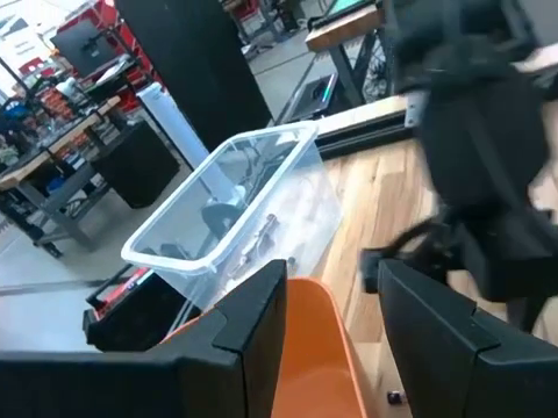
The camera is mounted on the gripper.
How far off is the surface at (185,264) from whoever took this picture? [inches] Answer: The depth is 15.0in.
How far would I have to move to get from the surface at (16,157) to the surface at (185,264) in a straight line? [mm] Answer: Looks like 3689mm.
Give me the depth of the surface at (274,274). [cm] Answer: About 9.2cm.
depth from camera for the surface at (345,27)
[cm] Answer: It's 157.9cm away.
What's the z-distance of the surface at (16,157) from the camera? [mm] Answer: Maybe 3345mm.
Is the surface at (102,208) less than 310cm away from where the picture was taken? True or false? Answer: False.
